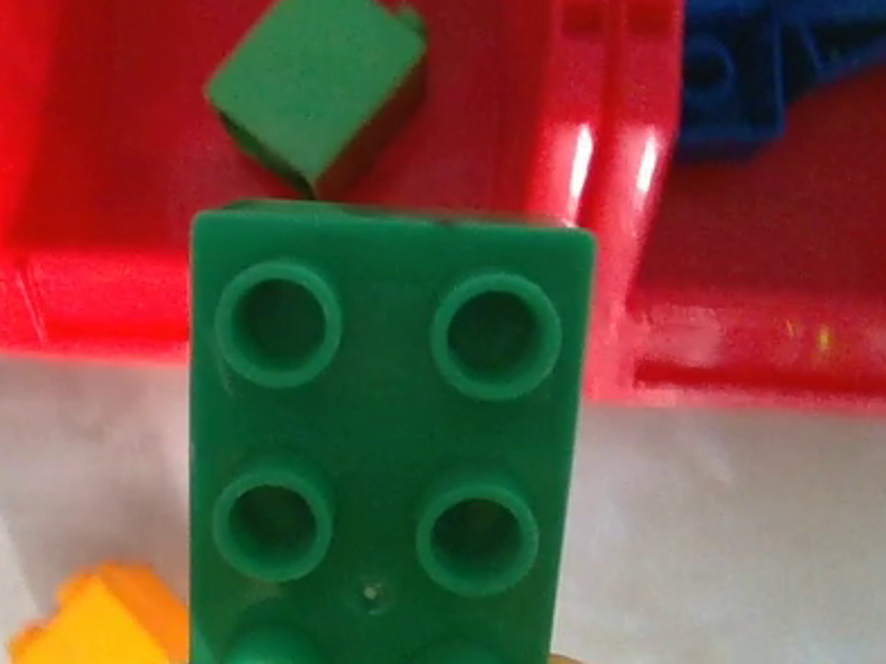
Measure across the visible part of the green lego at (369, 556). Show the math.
Actual span ≈ 3.0 cm
Endpoints: (192, 547), (556, 567)
Span in pixels = √((556 − 192)² + (567 − 547)²) = 365 px
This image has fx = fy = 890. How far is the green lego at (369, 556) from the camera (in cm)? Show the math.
Distance from the camera = focal length × actual span / span in pixels = 890 × 3.0 / 365 = 7.3 cm
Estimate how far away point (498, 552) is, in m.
0.073
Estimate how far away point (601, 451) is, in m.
0.209
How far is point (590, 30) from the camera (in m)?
0.137
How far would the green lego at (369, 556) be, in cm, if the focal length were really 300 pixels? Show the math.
Distance from the camera = focal length × actual span / span in pixels = 300 × 3.0 / 365 = 2.5 cm
